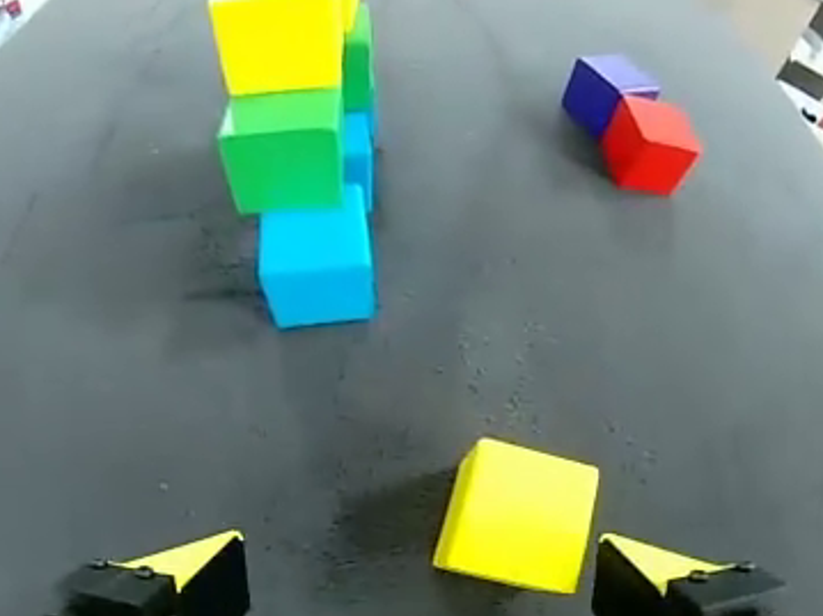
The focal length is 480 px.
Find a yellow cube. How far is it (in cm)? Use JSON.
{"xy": [516, 527], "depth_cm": 10.1}
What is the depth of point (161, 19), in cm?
23.0
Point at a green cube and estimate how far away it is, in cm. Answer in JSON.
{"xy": [283, 149], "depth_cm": 10.7}
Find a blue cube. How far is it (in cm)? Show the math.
Position in the image: (317, 273)
Endpoints: (260, 264), (369, 251)
Span in pixels = √((369 − 260)² + (264 − 251)²) = 110 px
Physical span ≈ 2.9 cm
Depth = focal length × physical span ÷ span in pixels = 480 × 2.9 ÷ 110 = 12.7 cm
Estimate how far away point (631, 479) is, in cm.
13.7
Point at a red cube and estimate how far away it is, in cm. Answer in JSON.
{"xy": [649, 147], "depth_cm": 16.3}
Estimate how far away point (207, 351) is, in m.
0.142
